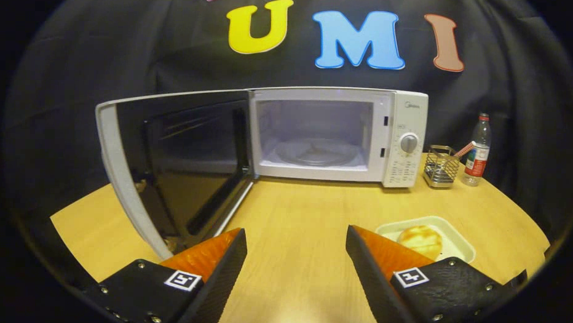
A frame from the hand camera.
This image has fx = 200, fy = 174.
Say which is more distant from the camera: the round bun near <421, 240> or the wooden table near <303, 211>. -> wooden table
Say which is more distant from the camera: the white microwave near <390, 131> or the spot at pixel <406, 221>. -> white microwave near <390, 131>
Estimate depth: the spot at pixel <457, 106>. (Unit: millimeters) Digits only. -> 533
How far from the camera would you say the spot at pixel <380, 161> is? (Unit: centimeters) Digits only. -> 39.5
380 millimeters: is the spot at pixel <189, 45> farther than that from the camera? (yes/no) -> Yes.
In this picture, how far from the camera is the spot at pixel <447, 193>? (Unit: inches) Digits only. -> 14.1
